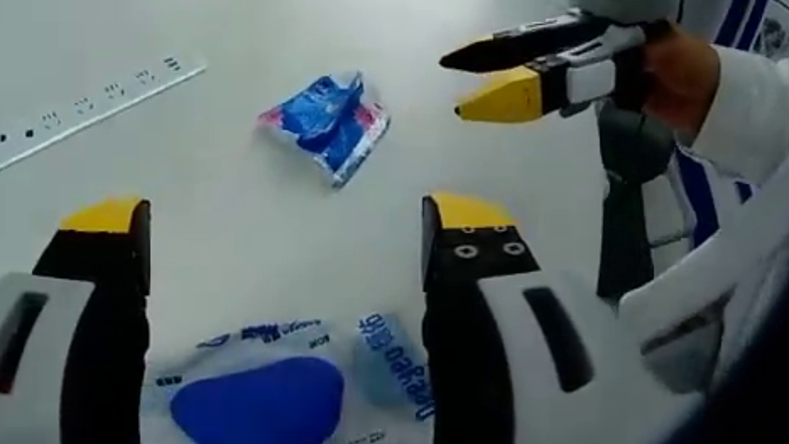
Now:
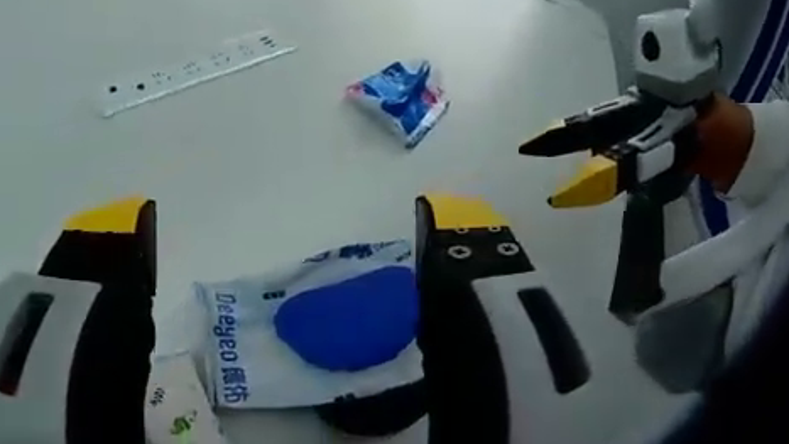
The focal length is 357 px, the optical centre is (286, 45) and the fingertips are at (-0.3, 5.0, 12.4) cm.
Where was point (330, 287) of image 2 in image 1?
[232, 376]
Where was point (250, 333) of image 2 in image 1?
[148, 418]
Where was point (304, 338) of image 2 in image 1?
[204, 430]
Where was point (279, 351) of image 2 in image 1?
[180, 440]
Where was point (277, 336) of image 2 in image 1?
[176, 425]
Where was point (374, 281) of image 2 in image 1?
[283, 371]
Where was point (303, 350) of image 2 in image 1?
[207, 443]
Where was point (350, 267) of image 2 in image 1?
[254, 354]
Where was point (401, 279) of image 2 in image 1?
[315, 369]
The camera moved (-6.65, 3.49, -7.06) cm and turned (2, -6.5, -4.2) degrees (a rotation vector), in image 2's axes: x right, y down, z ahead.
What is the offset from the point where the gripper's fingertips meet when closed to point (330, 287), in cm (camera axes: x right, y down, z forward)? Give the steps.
In image 1: (232, 376)
Lens distortion: too large to triangulate
Estimated depth ~ 21.6 cm
Right of the camera ~ 3.2 cm
Down from the camera ~ 17.8 cm
From the fingertips = (right, down, depth) - fingertips = (3.2, 17.8, 21.6) - (-0.3, 5.0, 12.4) = (3.5, 12.8, 9.2) cm
Between the fingers? no
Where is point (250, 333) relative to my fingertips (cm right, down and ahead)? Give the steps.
In image 1: (148, 418)
Lens distortion: too large to triangulate
Estimated depth ~ 18.5 cm
Right of the camera ~ -2.4 cm
Down from the camera ~ 19.8 cm
From the fingertips = (right, down, depth) - fingertips = (-2.4, 19.8, 18.5) - (-0.3, 5.0, 12.4) = (-2.1, 14.8, 6.1) cm
Between the fingers? no
